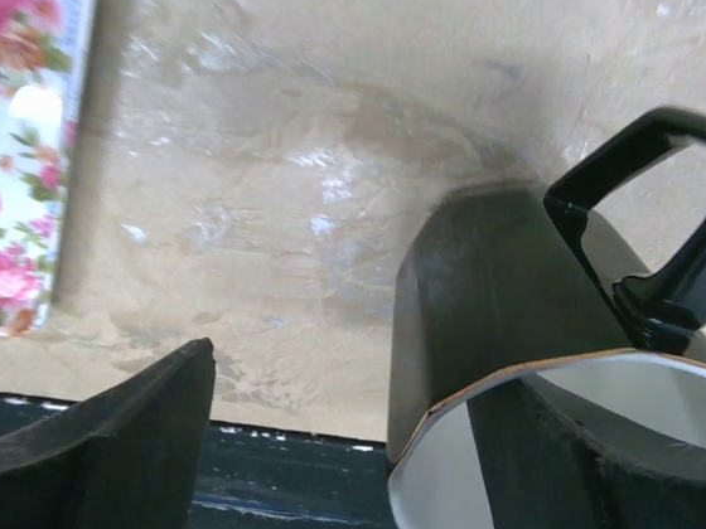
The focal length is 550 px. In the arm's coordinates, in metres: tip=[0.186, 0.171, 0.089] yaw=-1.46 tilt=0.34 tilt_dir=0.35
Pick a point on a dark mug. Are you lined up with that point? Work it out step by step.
Dark mug: at (486, 280)
Where the gripper would land: (355, 254)
Offset right in the picture ≈ 0.037 m
Offset up in the picture ≈ 0.028 m (measured parallel to the ground, though from here the point appears below the landing spot)
Picture right, in the arm's axes = (cos(yaw), sin(yaw)) = (cos(-1.46), sin(-1.46)) = (0.111, -0.994)
Picture up, in the arm's axes = (-sin(yaw), cos(yaw)) = (0.994, 0.111)
Move = offset right * picture right + offset up * picture up = 0.037 * (0.111, -0.994) + 0.028 * (0.994, 0.111) = (0.032, -0.034) m
New position = tip + move = (0.186, 0.171) + (0.032, -0.034) = (0.218, 0.137) m
Distance to move = sqrt(0.032^2 + (-0.034)^2) = 0.047 m
Lined up (within 0.02 m)? 0.047 >= 0.02, so no
